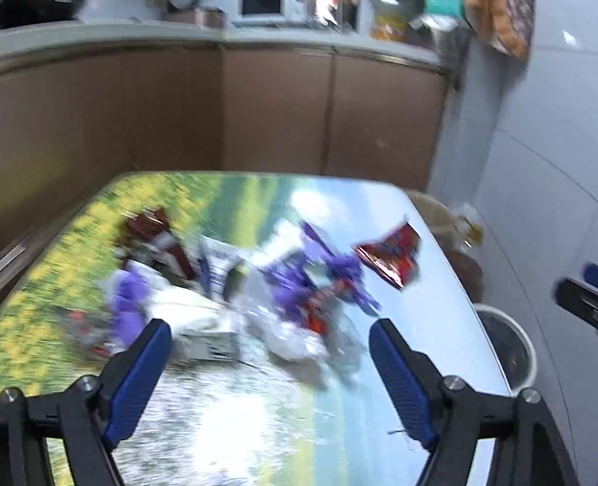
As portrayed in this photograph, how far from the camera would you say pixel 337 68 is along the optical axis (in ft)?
3.29

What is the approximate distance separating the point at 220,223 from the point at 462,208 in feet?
3.00

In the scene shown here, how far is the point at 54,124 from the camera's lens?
412 mm

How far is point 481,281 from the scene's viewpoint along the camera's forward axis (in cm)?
81.2

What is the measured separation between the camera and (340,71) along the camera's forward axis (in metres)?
1.01

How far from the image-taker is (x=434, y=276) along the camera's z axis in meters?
0.37

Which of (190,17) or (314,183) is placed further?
(190,17)

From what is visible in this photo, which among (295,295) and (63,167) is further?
(63,167)

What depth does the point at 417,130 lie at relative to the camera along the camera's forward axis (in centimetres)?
108.3

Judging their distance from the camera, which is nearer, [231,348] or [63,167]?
[231,348]

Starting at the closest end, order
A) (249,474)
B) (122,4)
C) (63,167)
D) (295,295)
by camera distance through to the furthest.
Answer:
(249,474), (295,295), (63,167), (122,4)

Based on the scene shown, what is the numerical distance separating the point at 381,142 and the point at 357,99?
200 millimetres

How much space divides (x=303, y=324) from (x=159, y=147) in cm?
80.3

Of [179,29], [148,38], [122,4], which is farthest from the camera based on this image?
[122,4]

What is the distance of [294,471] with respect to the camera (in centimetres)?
17.2

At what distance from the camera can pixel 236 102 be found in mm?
1150

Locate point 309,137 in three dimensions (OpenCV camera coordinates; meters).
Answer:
(0.046, -0.436, 1.188)

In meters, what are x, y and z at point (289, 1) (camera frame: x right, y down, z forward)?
(-0.014, -1.301, 1.234)

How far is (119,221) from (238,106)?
3.108ft

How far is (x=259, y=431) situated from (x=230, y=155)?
1.26 meters

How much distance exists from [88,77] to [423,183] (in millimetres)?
1241

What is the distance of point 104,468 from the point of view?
1.54 inches

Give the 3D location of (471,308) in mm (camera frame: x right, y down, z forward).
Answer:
(219, 82, 328)
